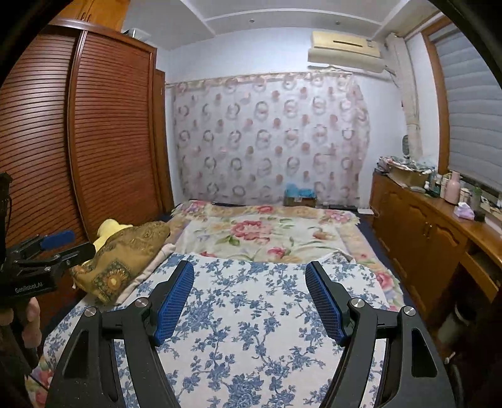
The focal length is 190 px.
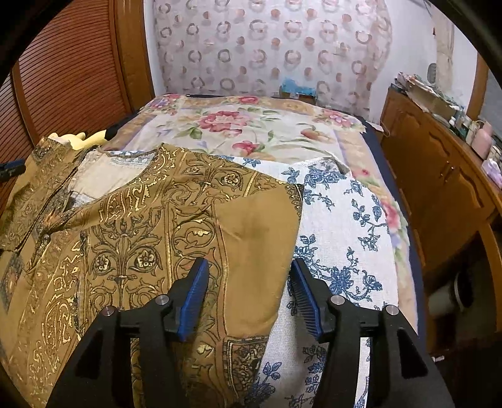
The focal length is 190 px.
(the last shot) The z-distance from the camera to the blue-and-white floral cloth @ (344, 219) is 161mm.
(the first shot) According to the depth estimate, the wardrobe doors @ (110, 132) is 803mm from the camera.
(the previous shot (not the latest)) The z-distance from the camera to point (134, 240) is 444mm.
